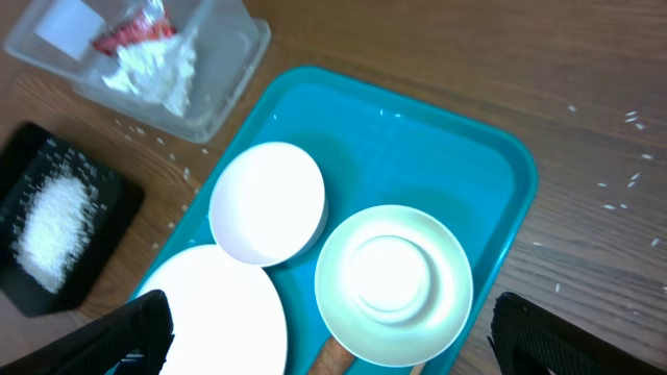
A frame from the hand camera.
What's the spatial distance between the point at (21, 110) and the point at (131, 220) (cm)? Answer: About 38.3 centimeters
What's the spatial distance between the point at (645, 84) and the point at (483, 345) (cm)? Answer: About 26.7 centimeters
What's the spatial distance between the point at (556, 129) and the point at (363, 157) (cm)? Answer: About 17.9 centimeters
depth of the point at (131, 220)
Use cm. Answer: About 42.2 centimeters
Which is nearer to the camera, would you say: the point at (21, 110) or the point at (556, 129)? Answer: The point at (556, 129)
